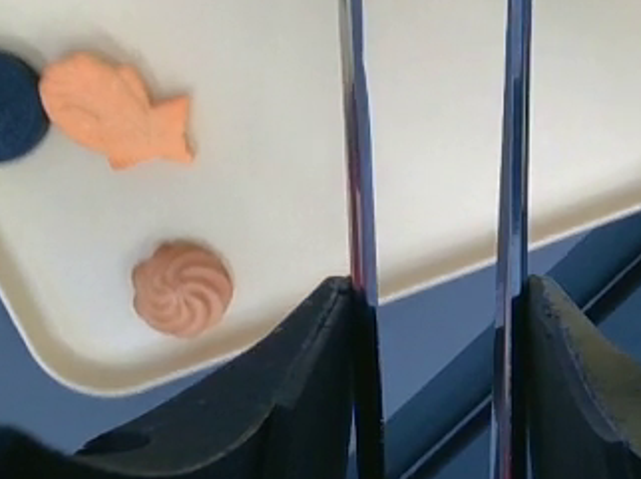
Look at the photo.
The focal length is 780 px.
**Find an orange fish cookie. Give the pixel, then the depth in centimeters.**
column 116, row 110, 32 cm

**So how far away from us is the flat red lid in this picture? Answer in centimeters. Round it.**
not in the image

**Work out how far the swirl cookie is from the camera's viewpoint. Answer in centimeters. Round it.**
34

